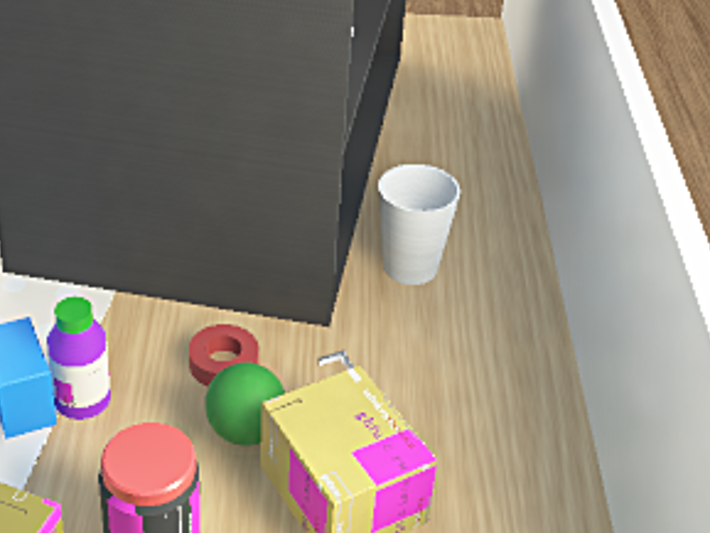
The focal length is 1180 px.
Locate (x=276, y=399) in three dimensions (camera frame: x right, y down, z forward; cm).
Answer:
(-6.1, 10.2, 92.0)

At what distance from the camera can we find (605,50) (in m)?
1.01

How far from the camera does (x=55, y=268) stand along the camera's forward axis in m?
1.10

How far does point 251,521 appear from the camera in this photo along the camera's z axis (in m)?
0.92

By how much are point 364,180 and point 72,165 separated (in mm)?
349

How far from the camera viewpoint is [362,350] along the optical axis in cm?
107.4

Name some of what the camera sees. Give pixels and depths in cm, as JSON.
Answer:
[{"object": "bottle", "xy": [77, 359], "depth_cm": 94.0}, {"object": "block", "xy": [18, 377], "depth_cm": 93.0}]

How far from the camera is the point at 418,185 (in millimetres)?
1142

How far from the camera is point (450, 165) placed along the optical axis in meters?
1.30

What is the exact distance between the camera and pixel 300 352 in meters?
1.07

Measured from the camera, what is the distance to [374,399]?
928 millimetres

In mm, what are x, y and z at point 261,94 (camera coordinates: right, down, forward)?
(-75, -138, 940)

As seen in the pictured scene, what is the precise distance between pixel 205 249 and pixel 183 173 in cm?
8.3
